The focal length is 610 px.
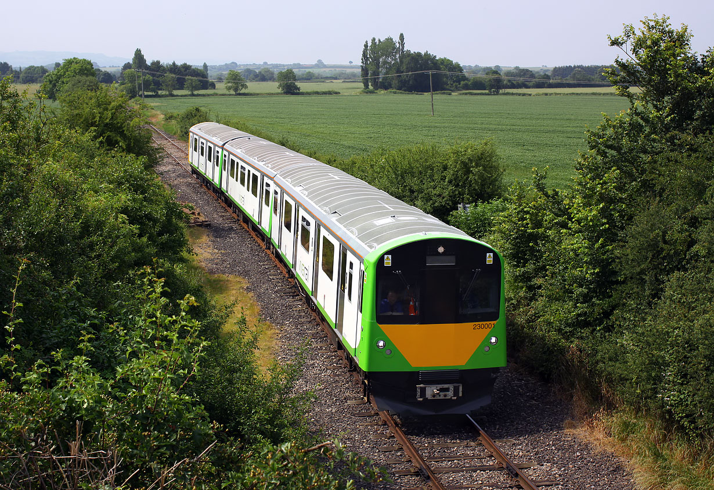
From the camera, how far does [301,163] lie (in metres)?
17.5

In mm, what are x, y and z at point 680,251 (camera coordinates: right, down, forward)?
(5458, 103, 10320)

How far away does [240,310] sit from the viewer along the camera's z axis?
14453 mm

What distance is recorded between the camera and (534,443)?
28.9 ft

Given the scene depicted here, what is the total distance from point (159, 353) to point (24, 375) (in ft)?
5.77

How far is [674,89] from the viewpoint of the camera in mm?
12805

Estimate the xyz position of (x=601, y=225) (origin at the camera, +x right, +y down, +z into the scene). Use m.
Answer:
(4.80, -0.38, 12.03)

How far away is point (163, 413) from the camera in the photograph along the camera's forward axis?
482 cm

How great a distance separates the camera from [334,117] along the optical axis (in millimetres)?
74875

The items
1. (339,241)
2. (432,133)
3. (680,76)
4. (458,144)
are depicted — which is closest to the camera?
(339,241)

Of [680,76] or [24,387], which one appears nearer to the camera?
[24,387]

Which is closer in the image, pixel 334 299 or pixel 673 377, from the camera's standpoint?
pixel 673 377

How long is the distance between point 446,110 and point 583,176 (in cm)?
6896

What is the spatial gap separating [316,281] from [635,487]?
666 centimetres

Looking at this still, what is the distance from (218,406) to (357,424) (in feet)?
8.74

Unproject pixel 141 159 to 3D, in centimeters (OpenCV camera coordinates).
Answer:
(-553, -220, 1570)

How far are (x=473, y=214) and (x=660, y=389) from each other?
977 centimetres

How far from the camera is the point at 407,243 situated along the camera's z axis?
873cm

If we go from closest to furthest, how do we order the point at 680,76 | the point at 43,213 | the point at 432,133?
the point at 43,213
the point at 680,76
the point at 432,133

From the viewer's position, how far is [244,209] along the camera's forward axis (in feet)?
68.0

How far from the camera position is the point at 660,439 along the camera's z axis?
870cm

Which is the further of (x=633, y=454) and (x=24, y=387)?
(x=633, y=454)

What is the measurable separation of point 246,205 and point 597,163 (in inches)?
446
